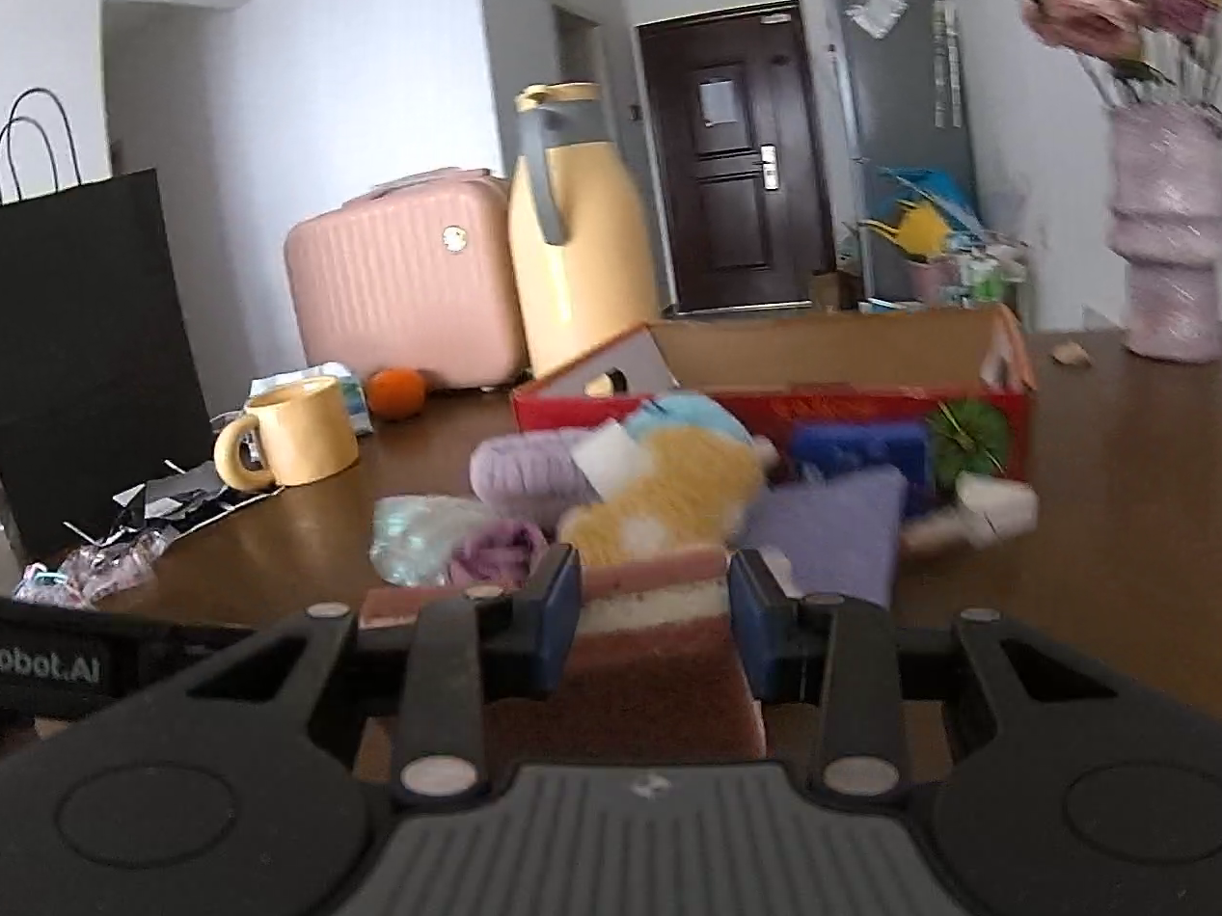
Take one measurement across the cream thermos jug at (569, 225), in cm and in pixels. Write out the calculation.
Actual size ≈ 13.1 cm
Opposite edges: (509, 235), (643, 213)
Apparent size = √((643 - 509)² + (235 - 213)²) = 136 px
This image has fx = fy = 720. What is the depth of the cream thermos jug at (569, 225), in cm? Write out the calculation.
Distance from the camera = focal length · actual size / apparent size = 720 · 13.1 / 136 = 69.4 cm
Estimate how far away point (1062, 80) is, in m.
1.375
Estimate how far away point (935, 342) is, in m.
0.560
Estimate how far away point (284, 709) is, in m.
0.063
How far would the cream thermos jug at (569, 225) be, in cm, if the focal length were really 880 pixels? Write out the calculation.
Distance from the camera = focal length · actual size / apparent size = 880 · 13.1 / 136 = 84.8 cm
